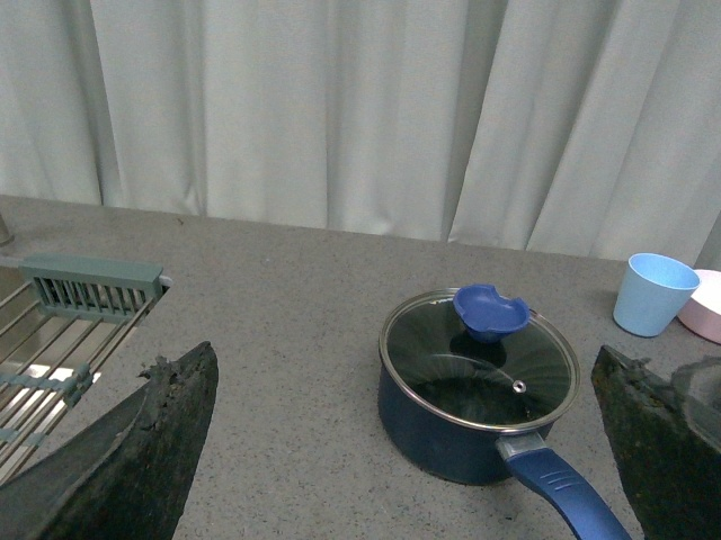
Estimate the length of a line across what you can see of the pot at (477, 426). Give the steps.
Real span ≈ 15.6 cm
Opposite edges: (483, 484), (552, 326)
Apparent span = sqrt((552 - 483)^2 + (484 - 326)^2) = 172 px
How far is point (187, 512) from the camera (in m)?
0.341
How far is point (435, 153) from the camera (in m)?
0.637
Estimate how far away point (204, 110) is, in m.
0.655
